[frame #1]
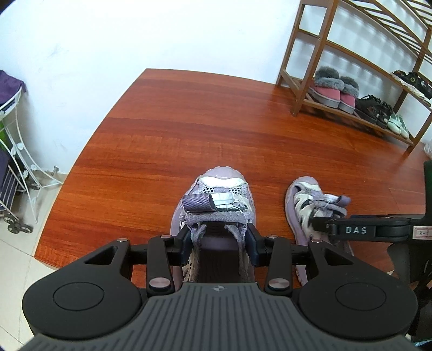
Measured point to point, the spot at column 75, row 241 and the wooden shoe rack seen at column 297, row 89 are 62.9 centimetres apart.
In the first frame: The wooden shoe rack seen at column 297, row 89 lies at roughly 52.3 centimetres from the camera.
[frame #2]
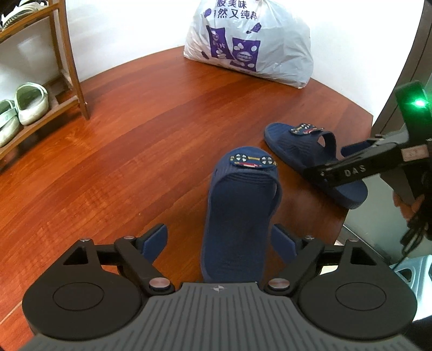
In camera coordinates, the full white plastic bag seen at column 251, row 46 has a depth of 39.2 centimetres.
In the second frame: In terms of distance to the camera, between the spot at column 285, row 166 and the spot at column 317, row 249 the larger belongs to the spot at column 285, row 166.
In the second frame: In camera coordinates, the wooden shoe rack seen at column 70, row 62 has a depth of 23.4 centimetres.
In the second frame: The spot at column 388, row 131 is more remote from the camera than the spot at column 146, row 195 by 30.4 centimetres.
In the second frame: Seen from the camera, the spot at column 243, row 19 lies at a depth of 34.8 centimetres.
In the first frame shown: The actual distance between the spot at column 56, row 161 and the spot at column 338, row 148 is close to 144.1 centimetres.
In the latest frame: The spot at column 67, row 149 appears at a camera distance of 28.5 centimetres.
